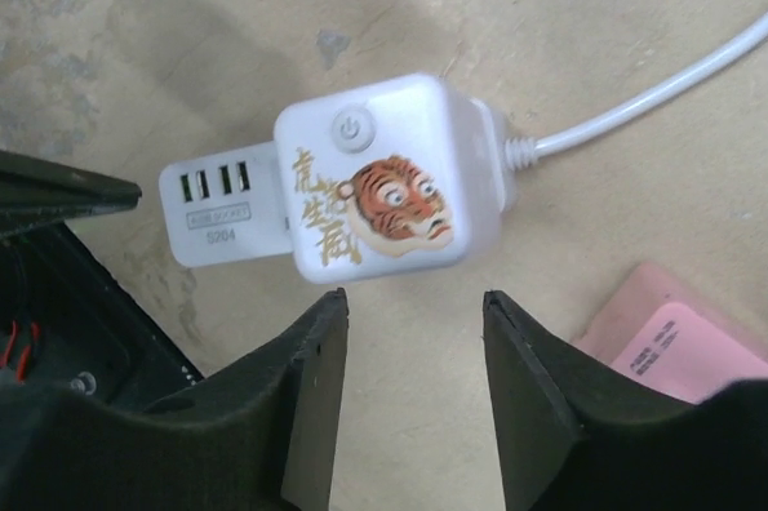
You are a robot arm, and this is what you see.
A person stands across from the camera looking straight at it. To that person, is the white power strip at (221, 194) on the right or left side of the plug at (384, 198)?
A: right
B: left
A
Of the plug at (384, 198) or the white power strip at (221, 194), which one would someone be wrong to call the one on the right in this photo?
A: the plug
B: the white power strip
B
